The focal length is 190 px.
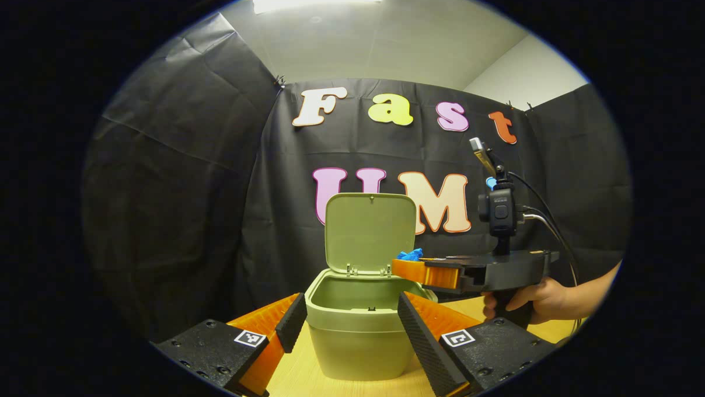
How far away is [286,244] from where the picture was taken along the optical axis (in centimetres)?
76.1

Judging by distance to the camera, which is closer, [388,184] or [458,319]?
[458,319]

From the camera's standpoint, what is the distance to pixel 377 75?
1.681m

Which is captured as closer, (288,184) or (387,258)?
(387,258)

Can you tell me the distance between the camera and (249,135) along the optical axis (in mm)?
721

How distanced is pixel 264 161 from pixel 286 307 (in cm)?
85.6

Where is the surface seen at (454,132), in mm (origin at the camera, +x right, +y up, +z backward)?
(522, 393, -791)

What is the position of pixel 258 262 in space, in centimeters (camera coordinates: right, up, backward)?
(-43.6, -33.2, -72.9)

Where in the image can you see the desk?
(307,386)

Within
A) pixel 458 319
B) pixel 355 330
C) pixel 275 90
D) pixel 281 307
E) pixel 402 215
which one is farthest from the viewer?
pixel 275 90

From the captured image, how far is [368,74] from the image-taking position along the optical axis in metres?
1.677

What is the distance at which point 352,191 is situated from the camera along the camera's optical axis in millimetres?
757

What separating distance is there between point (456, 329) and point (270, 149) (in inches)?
38.30

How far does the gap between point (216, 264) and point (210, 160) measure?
17.42 inches

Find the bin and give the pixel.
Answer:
[355, 336]

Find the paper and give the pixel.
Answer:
(411, 255)

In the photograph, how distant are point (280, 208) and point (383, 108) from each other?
2.505 feet

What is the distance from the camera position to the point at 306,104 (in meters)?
0.868

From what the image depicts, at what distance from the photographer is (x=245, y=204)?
746mm

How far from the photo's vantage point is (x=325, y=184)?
2.538 ft
